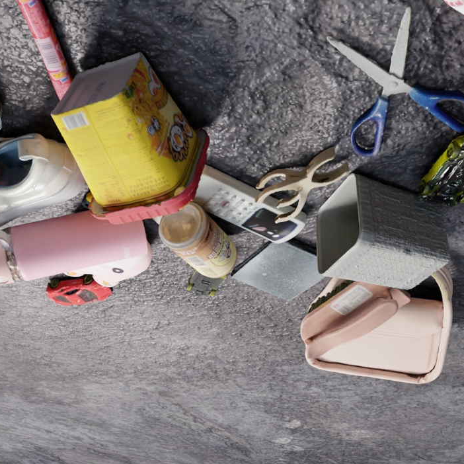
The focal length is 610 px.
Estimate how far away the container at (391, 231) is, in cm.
66.2
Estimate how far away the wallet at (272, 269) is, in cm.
81.0
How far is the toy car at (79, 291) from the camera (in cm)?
92.6
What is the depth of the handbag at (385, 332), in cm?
81.7
